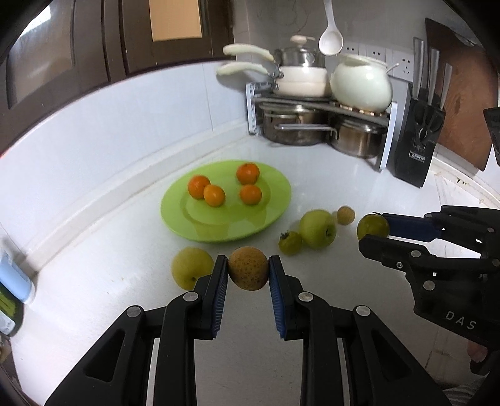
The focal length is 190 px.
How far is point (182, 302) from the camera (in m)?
0.073
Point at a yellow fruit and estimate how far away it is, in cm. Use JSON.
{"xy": [191, 262], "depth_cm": 18.7}
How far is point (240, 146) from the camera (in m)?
0.510
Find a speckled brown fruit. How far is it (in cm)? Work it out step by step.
Position in the image: (249, 267)
Edge pixels: (248, 246), (248, 290)
Apparent size = 290 − 246 = 44 px
Real size ≈ 2.7 cm
Depth = focal length × real size / apparent size = 190 × 2.7 / 44 = 11.7 cm
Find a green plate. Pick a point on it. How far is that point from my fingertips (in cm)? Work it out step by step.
Where the fingertips would meet: at (247, 262), depth ≈ 13.1 cm
Green plate: at (190, 217), depth ≈ 29.3 cm
Ahead = object depth − fingertip depth = 29.3 − 13.1 = 16.2 cm
Right of the fingertips ≈ -9.1 cm
Down from the fingertips ≈ -2.6 cm
Total distance = √(ahead² + right² + down²) = √(16.2² + (-9.1)² + (-2.6)²) = 18.8 cm
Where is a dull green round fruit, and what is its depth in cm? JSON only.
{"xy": [374, 224], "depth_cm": 12.3}
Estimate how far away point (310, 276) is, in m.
0.208
